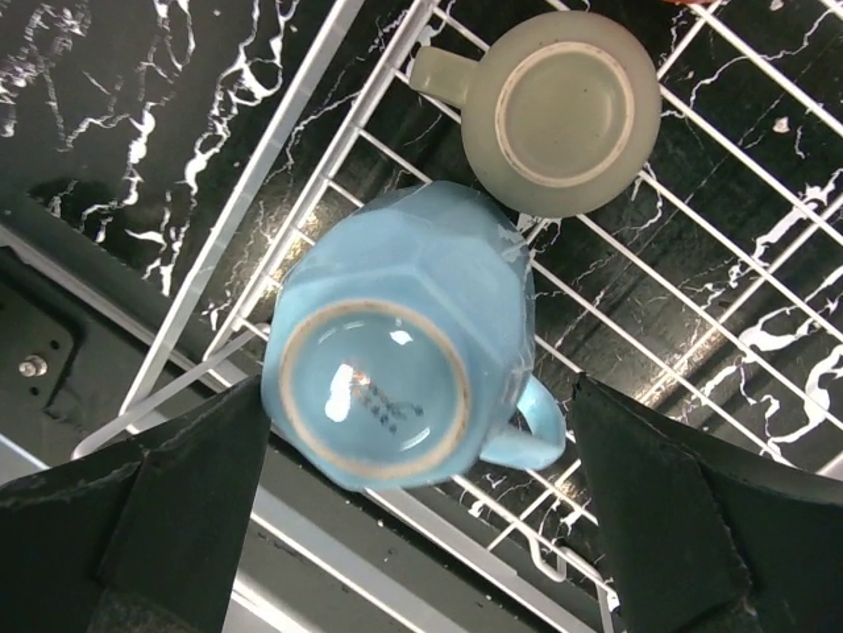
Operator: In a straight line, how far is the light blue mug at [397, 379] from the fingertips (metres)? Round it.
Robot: ~0.03 metres
